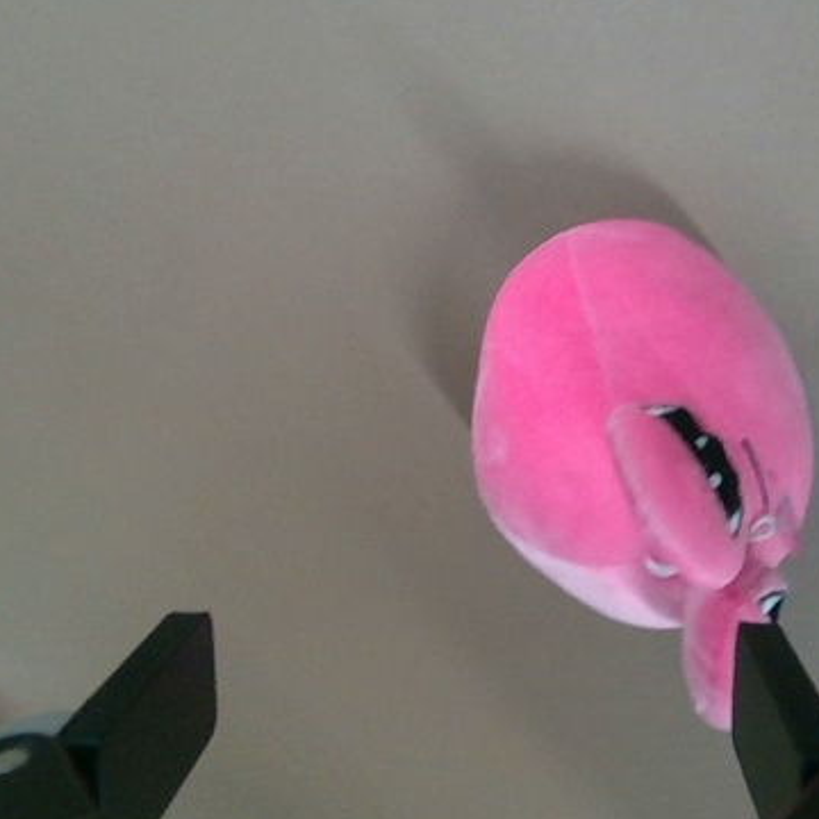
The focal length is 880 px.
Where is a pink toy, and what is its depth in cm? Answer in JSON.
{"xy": [642, 424], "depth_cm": 28.9}
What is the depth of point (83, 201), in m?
0.468
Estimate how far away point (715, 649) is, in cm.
29.9
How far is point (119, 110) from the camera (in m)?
0.450
